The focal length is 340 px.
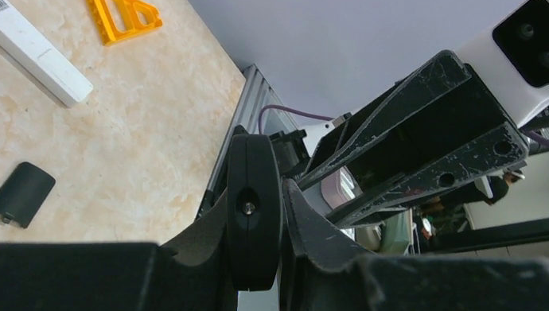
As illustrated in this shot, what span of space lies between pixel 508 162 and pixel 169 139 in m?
0.441

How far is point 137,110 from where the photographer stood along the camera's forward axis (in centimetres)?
48.1

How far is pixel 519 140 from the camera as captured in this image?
0.609ft

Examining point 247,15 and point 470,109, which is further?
point 247,15

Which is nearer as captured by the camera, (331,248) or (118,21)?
(331,248)

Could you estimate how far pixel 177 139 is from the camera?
53.6cm

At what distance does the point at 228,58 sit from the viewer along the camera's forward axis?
745 millimetres

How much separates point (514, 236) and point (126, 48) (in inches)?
133.99

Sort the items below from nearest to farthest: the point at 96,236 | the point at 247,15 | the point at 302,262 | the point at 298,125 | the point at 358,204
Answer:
1. the point at 302,262
2. the point at 358,204
3. the point at 96,236
4. the point at 247,15
5. the point at 298,125

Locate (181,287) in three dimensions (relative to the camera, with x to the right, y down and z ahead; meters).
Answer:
(-0.013, 0.018, 0.046)

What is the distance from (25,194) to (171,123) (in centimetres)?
24.2

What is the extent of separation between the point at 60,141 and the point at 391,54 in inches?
26.31

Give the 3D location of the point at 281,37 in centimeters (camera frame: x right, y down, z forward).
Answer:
(1.4, -26.6, 76.7)

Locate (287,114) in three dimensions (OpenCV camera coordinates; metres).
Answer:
(0.034, -0.109, 0.915)

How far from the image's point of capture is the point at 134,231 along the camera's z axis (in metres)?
0.425

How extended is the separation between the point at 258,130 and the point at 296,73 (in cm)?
18.3

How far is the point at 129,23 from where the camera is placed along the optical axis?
0.506 m

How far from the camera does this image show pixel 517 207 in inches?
134.01

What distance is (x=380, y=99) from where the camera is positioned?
0.216 metres

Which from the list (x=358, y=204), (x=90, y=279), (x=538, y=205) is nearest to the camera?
(x=90, y=279)

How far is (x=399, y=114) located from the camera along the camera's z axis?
199 mm

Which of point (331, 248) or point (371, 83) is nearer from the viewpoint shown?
point (331, 248)

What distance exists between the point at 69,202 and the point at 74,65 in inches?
6.78
